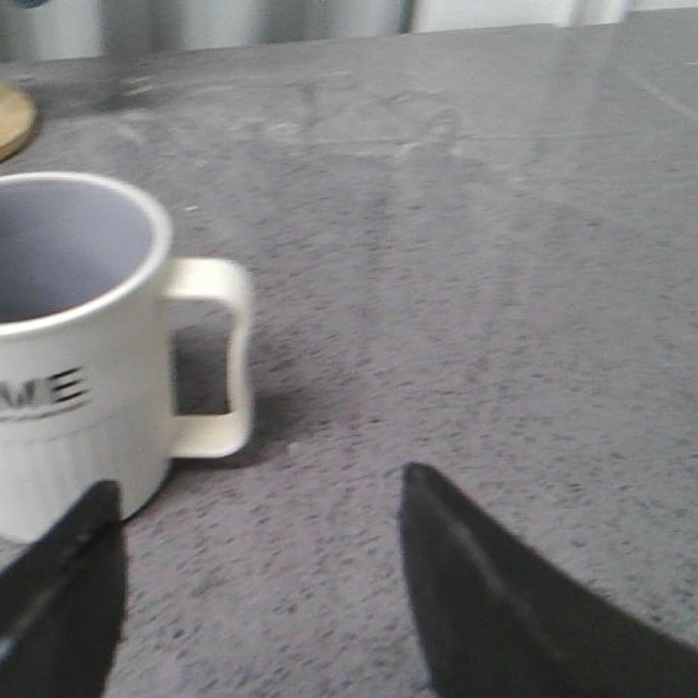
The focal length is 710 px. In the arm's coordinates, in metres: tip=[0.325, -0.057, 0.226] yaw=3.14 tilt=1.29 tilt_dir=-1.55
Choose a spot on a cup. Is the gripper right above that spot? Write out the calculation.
Cup: at (34, 351)
Going straight down, the gripper lands: below the picture
Error right in the picture ≈ -0.053 m
Error up in the picture ≈ 0.056 m
Picture right, in the arm's axes = (cos(yaw), sin(yaw)) = (cos(3.14), sin(3.14)) = (-1.000, 0.002)
Picture up, in the arm's axes = (-sin(yaw), cos(yaw)) = (-0.002, -1.000)
Move = error right × picture right + error up × picture up = -0.053 × (-1.000, 0.002) + 0.056 × (-0.002, -1.000) = (0.053, -0.056) m
Target = tip + move = (0.325, -0.057) + (0.053, -0.056) = (0.378, -0.113) m
Distance to move = √(0.053² + (-0.056)²) = 0.077 m
Lined up (within 0.02 m)? 0.077 ≥ 0.02, so no
